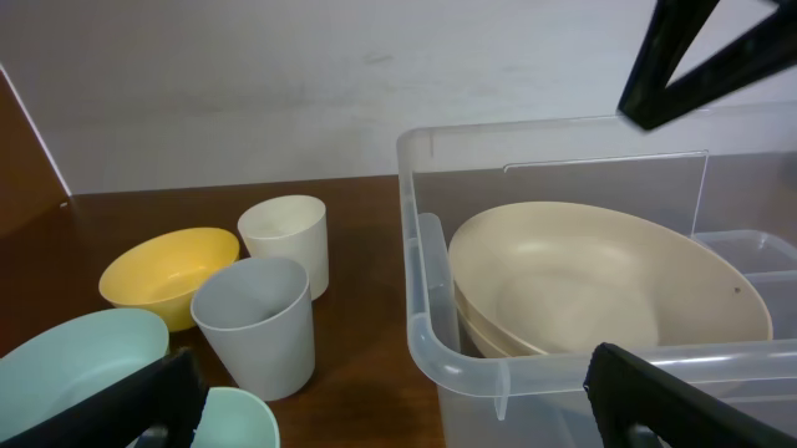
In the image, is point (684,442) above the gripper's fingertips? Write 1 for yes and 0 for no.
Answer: 0
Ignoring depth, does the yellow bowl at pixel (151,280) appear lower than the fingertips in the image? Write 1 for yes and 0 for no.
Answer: 0
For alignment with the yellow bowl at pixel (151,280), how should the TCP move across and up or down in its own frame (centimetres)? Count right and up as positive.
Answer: (-24.6, -15.2)
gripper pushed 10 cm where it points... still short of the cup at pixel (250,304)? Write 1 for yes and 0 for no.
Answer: 1
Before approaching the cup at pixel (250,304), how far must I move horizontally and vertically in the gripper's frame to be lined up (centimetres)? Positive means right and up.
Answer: (-11.0, -11.2)
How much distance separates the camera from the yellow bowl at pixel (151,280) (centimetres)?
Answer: 39.7
